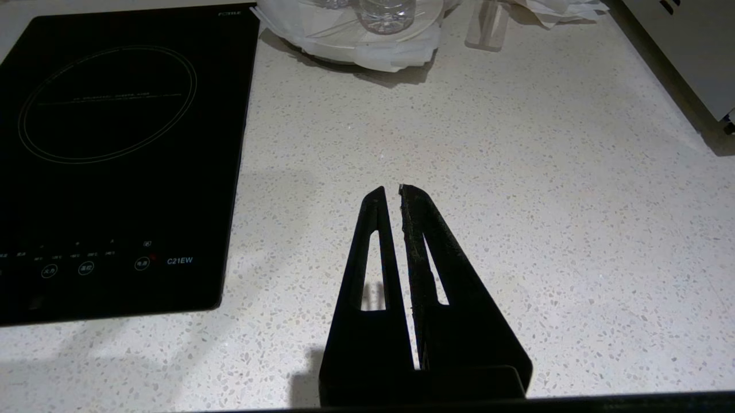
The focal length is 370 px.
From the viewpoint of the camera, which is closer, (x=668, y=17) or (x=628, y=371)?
(x=628, y=371)

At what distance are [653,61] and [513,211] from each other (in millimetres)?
290

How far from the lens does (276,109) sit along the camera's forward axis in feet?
1.312

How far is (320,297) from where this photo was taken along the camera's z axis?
29.0 cm

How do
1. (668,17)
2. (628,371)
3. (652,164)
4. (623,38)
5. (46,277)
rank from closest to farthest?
(628,371) → (46,277) → (652,164) → (668,17) → (623,38)

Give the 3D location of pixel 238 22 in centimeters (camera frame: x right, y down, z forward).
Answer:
(-17.0, -24.2, 47.9)

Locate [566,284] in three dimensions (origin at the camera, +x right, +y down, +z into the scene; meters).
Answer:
(0.157, 0.061, 0.292)

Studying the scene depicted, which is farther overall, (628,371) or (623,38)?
(623,38)

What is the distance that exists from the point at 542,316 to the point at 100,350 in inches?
13.09

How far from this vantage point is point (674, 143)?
14.41 inches

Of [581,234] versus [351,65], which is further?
[351,65]

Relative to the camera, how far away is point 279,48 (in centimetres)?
45.5

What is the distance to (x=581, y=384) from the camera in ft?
0.833

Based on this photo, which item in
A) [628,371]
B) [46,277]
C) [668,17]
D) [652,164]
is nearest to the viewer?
[628,371]

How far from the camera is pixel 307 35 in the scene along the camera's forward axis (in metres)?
0.413

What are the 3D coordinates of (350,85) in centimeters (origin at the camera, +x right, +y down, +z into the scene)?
(-2.1, -13.8, 41.6)

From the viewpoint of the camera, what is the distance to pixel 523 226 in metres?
0.319

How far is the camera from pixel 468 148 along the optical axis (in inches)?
14.39

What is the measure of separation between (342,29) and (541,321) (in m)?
0.365

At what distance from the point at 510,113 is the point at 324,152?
20.0 cm

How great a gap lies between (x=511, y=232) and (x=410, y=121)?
152 millimetres

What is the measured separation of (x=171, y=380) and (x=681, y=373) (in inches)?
14.17

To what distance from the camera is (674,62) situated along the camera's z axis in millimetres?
392
